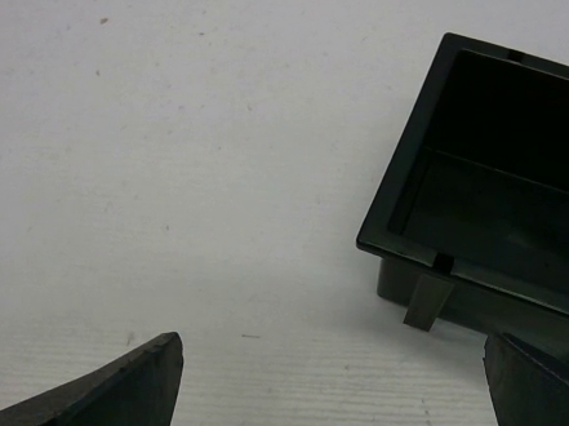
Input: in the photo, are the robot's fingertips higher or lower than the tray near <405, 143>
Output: lower
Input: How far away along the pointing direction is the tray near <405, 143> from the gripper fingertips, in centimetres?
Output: approximately 10 cm
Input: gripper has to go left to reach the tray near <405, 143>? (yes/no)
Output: no
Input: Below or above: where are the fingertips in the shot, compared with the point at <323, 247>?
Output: below
